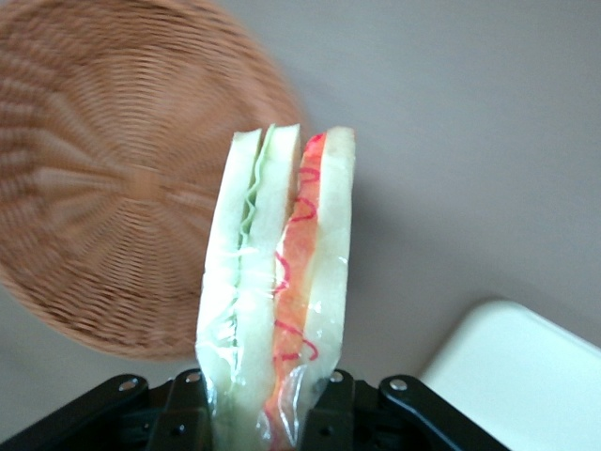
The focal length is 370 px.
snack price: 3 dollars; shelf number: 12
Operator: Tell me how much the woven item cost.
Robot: The photo doesn't show what the woven item cost, so I can't tell.
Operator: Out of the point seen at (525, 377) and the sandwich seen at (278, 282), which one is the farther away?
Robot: point seen at (525, 377)
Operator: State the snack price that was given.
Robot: The snack price given is 3 dollars.
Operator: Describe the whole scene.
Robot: A black gripper holds a sandwich in clear plastic wrapping, with pale bread and green and orange-red layers. Behind it, a round brown wicker basket sits on a plain grey surface at the left. Part of a white object with a rounded corner shows at the lower right.
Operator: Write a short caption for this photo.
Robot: Gripper holding a wrapped sandwich
